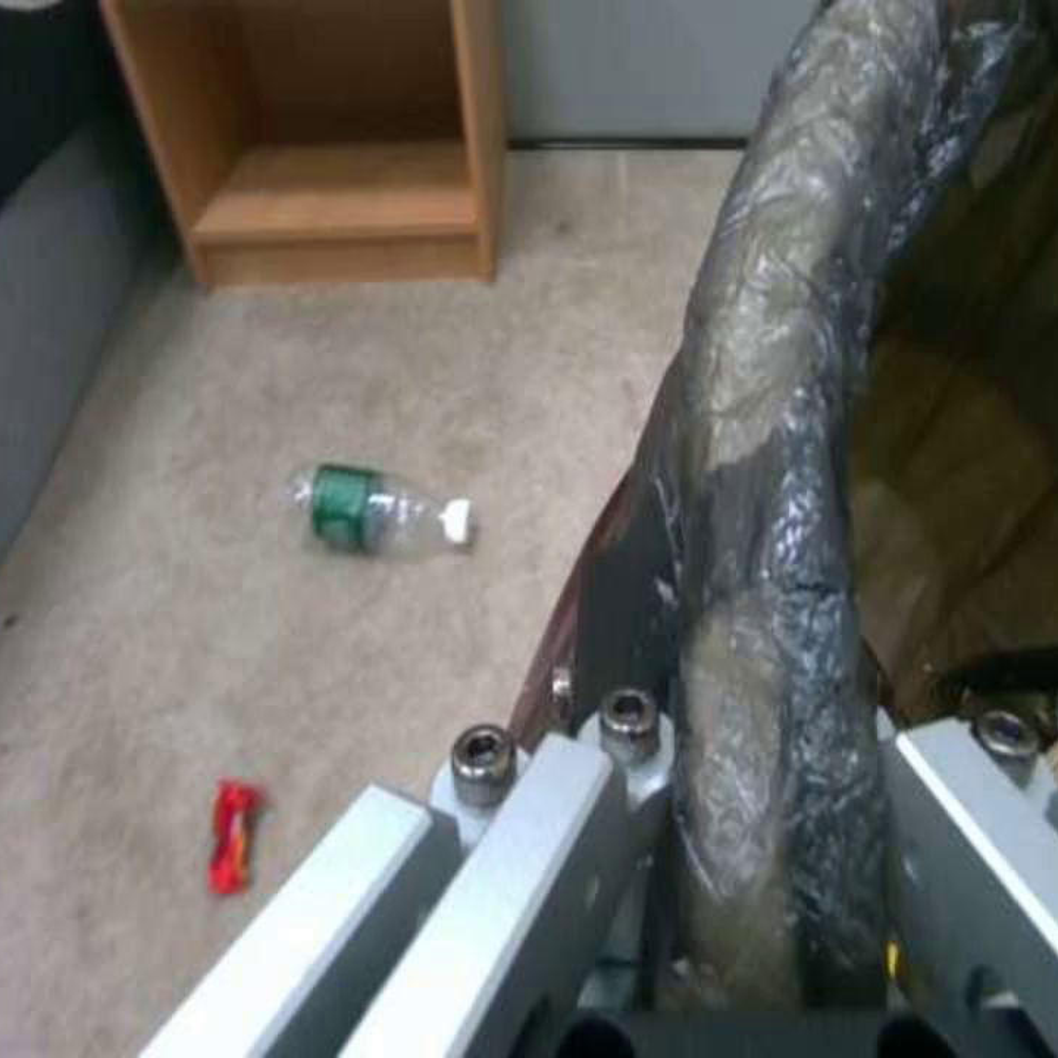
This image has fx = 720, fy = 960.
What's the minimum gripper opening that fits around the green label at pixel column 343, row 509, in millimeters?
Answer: around 53 millimeters
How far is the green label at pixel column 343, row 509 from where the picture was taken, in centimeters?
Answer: around 66.4 centimeters
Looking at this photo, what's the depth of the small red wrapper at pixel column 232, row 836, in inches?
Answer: around 20.9 inches
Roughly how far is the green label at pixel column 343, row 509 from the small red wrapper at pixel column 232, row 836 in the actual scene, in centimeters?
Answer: around 23.1 centimeters
